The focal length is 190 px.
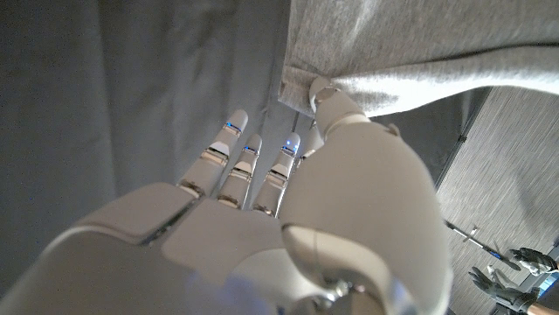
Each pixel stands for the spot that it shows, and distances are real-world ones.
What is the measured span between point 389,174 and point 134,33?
0.420 metres

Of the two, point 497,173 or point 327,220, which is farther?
point 497,173

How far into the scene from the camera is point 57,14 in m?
0.278

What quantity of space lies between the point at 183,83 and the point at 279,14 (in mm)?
236

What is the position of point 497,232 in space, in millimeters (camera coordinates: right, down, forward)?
(1657, 483, 1450)

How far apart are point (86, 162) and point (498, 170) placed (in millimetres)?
2277

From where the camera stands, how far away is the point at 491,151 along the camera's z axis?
146.2 centimetres

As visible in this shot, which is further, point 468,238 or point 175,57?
point 468,238

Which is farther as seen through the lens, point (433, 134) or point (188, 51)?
point (433, 134)

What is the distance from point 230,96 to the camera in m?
0.411

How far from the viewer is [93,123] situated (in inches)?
13.28

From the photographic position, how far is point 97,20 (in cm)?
29.5

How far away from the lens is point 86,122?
13.12 inches

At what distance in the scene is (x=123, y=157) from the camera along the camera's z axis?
14.77 inches

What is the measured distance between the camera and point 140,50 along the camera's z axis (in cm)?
32.7

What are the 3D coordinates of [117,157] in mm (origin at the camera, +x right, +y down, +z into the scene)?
(-303, -9, 370)

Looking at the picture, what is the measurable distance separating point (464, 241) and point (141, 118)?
2264 mm
